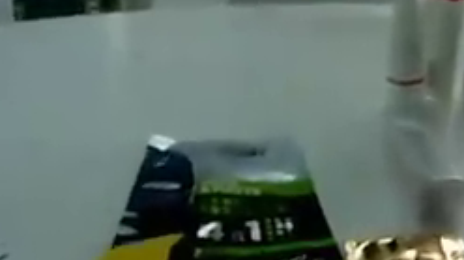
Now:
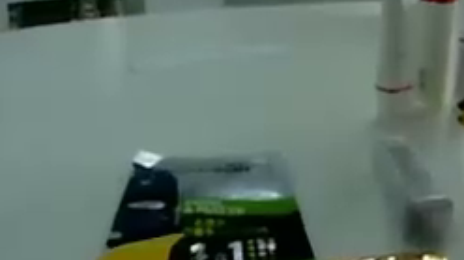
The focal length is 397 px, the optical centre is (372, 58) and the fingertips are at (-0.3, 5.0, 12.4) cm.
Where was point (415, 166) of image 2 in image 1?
[430, 149]
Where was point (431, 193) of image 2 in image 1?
[446, 174]
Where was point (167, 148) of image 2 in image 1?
[180, 133]
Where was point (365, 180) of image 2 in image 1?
[379, 164]
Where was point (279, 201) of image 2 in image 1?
[295, 182]
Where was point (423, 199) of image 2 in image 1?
[440, 178]
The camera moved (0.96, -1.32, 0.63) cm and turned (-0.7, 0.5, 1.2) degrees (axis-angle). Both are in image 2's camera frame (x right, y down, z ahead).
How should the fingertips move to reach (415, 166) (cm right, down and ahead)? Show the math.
Same point in image 1: (430, 149)
Lens distortion: small
With the camera's turn undone = (430, 149) rotated by (0.7, -0.5, -1.2) degrees = (428, 143)
Shift in y = 143 - 166 = -23 px
Pixels from centre = 143 - 58 = 85 px
Depth = (focal length × move down - pixels from centre × move ahead) / shift = (397 × (-1.32) - 85 × 0.63) / (-23) = (-524.04 - 53.55) / (-23) = -577.59 / (-23) = 25.1 cm
Right of the camera ≈ 2.8 cm
Down from the camera ≈ 7.0 cm
Offset = (right, down, depth) - fingertips = (2.8, 7.0, 25.1) - (-0.3, 5.0, 12.4) = (3.1, 2.0, 12.7) cm
Between the fingers? no
